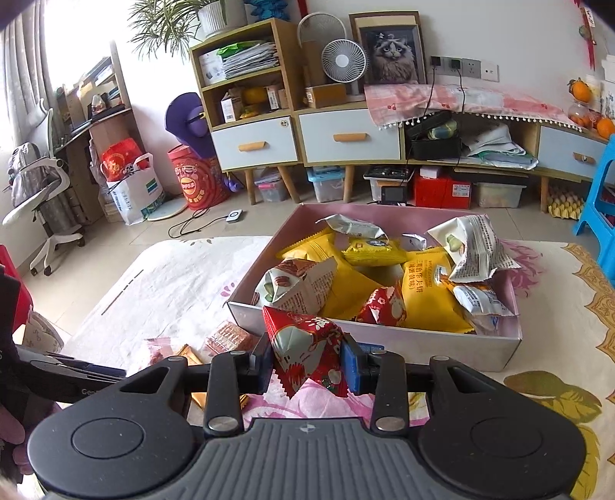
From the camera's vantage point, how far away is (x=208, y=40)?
2.643 ft

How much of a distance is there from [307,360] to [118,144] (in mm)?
1725

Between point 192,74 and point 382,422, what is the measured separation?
1617mm

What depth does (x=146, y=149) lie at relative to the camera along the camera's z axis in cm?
151.6

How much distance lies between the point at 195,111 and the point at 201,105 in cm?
3.9

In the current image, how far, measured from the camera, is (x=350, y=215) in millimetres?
371

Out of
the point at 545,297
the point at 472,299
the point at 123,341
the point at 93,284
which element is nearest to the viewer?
the point at 472,299

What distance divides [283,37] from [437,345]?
1.110 m

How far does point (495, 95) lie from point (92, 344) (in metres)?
1.309

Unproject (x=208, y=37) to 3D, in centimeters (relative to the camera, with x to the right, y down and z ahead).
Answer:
(-41.8, -97.5, 83.1)

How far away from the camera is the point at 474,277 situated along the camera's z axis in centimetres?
22.0

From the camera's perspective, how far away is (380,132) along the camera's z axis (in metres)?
0.911

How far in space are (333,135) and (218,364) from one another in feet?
3.396

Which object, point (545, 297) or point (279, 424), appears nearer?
point (279, 424)

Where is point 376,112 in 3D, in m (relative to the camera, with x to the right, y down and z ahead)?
(0.233, -0.552, 0.865)

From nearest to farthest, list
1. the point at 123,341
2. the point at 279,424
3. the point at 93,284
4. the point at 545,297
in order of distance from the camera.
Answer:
the point at 279,424, the point at 545,297, the point at 123,341, the point at 93,284

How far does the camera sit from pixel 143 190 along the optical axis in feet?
4.708

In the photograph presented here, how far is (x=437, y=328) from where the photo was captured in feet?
0.698

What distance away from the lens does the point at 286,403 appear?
0.713ft

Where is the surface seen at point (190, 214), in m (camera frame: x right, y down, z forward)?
(-0.622, -0.302, 1.394)

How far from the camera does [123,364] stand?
0.275 meters

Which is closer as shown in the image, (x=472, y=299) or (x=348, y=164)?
(x=472, y=299)

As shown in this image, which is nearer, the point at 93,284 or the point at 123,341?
the point at 123,341
